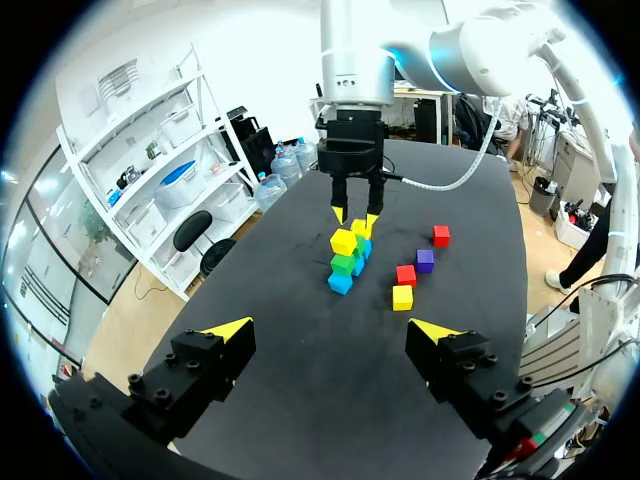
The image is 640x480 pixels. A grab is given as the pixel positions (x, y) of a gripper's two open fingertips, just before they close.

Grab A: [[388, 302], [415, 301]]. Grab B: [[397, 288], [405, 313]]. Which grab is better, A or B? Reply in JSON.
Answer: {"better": "A", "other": "blocked"}

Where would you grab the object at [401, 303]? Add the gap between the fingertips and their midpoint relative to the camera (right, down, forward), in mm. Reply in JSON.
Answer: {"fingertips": [[386, 301], [417, 299]], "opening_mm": 52, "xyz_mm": [118, 92, 323]}

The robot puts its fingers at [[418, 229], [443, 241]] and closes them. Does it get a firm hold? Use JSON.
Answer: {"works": false, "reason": "finger_hits_object"}

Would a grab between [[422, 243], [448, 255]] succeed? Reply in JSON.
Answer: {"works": false, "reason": "slips"}

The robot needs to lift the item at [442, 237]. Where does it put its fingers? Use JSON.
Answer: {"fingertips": [[427, 239], [451, 240]]}

